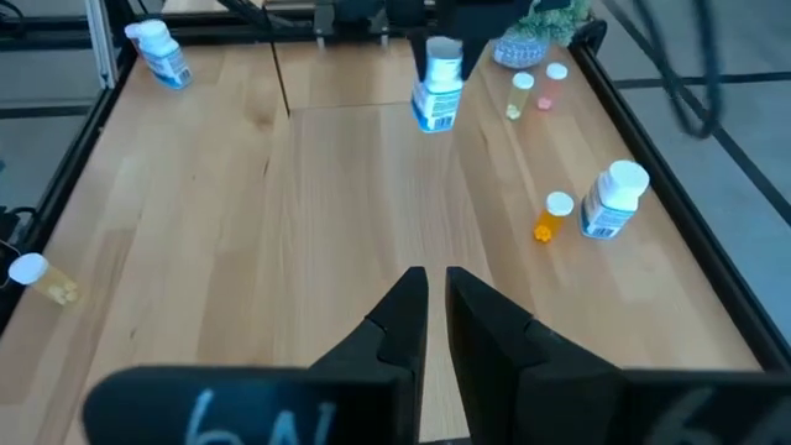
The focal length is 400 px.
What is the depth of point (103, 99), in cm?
58.5
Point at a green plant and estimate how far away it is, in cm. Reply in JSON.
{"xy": [543, 30], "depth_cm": 56.1}
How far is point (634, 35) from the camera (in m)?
2.332
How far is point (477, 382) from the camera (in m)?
0.079
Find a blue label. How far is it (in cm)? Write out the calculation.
Location: (153, 61)
Edge pixels: (153, 74), (183, 59)
Apparent size = sqrt((183 - 153)^2 + (74 - 59)^2) = 34 px
Actual size ≈ 5.1 cm
Distance from the camera = focal length * actual size / apparent size = 400 * 5.1 / 34 = 60.0 cm
